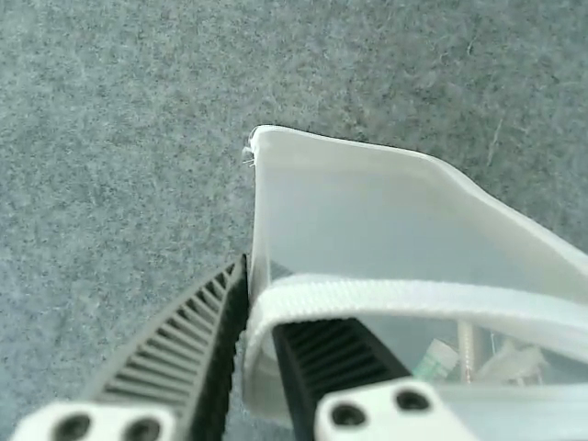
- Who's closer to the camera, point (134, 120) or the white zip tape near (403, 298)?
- The white zip tape near (403, 298)
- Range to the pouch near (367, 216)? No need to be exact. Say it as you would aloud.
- Two hundred seventy-two millimetres
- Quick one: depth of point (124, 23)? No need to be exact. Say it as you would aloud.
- Two hundred seventy-nine millimetres
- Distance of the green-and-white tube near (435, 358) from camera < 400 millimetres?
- Yes
